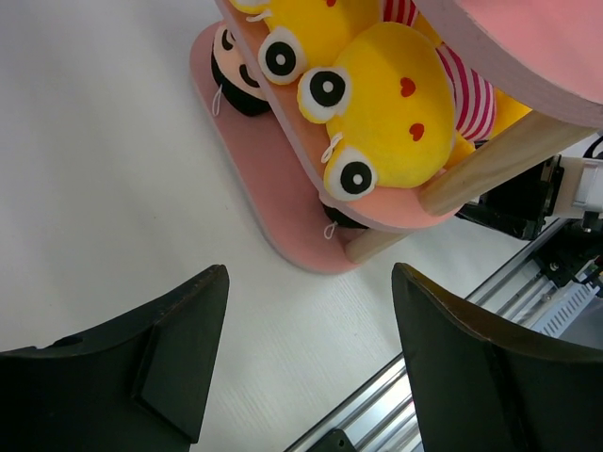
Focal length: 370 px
Prompt: The wooden post seen at (537, 137): left or right of the hand?
[A] left
[B] right
Response: B

Prompt: Would the gripper still be short of the wooden post seen at (537, 137) after advancing 60mm in the direction it points?
[A] No
[B] Yes
Response: B

Prompt: Give me the depth of the yellow bear seen at (311, 30).
[A] 376mm
[B] 528mm
[C] 267mm
Response: C

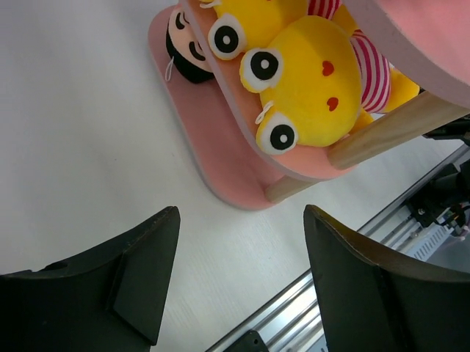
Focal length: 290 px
Prompt: The wooden post seen at (427, 111): left or right of the hand?
[A] left
[B] right
Response: B

Prompt: Give me the depth of the wooden post seen at (427, 111).
[A] 56mm
[B] 87mm
[C] 136mm
[D] 213mm
Response: D

